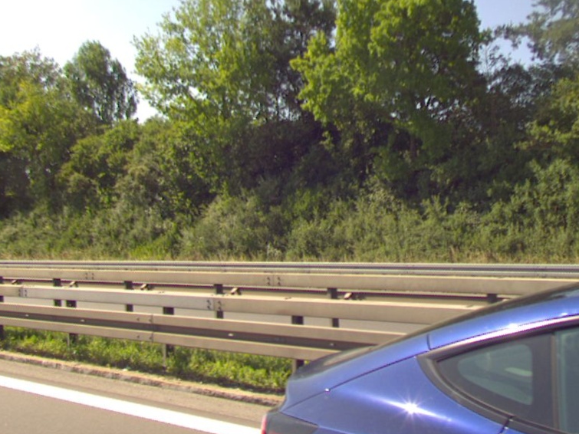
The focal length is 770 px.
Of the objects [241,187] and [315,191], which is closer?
[315,191]

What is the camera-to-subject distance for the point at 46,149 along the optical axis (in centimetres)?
4722

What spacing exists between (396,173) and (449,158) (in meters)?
2.40

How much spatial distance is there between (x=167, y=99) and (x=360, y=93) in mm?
12330

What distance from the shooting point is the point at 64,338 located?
10423 millimetres

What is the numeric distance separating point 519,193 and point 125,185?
22.2m

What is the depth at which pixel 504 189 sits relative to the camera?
86.0ft

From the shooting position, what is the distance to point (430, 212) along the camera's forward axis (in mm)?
28774

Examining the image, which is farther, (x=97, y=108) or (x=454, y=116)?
(x=97, y=108)

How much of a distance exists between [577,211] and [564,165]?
1767mm

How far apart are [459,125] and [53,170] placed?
2856 centimetres

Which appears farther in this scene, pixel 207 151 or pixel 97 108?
pixel 97 108

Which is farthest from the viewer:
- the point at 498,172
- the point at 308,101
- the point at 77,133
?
the point at 77,133

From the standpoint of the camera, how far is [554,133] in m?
28.3

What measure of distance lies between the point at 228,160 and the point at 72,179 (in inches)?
437

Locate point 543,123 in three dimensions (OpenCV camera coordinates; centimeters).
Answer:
(997, -358, 2997)

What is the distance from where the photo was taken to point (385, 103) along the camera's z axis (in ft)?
104

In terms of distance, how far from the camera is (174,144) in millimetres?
39872

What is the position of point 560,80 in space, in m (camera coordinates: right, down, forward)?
(9.18, -4.51, 25.92)

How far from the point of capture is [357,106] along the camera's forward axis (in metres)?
31.5

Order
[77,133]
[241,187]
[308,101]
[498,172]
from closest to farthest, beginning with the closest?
[498,172]
[308,101]
[241,187]
[77,133]

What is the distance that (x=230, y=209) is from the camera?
34840 millimetres

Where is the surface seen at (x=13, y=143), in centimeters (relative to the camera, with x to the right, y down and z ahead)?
(-1723, -447, 4832)
